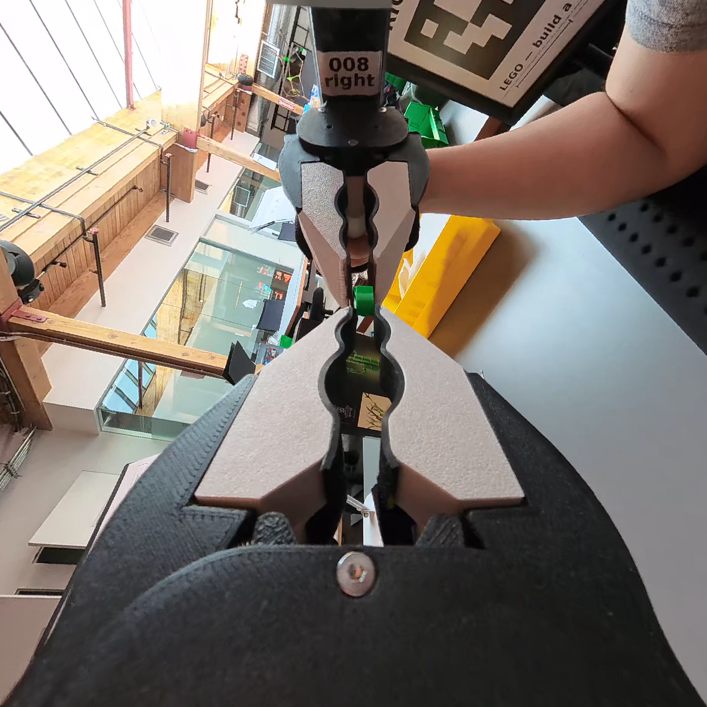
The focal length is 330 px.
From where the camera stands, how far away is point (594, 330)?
0.359 m

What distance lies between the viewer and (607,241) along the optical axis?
349 millimetres

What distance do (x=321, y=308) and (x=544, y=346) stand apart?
9.153ft

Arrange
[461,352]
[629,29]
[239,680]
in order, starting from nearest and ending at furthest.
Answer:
1. [239,680]
2. [629,29]
3. [461,352]

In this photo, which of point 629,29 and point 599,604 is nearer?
point 599,604

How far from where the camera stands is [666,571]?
0.848 feet

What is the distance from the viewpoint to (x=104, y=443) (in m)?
4.324

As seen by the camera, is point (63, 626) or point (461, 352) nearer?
point (63, 626)

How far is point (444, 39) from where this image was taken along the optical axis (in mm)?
465

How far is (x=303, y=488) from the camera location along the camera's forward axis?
0.230 ft

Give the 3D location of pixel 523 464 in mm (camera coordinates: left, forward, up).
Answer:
(-36, 70, -23)

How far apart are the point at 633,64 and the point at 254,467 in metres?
0.386

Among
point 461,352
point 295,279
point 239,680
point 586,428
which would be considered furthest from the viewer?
point 295,279

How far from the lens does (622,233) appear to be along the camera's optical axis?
331mm

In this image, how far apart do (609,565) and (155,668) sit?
0.067 meters

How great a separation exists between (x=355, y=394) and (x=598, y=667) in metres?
0.592

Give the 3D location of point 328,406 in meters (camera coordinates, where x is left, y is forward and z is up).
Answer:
(0.006, 0.086, -0.013)

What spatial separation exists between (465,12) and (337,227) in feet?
1.646

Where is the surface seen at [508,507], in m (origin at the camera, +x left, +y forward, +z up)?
(-0.029, 0.063, -0.029)

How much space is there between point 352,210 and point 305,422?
0.186 m

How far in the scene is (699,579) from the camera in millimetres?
240

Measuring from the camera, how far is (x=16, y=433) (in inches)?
158.69
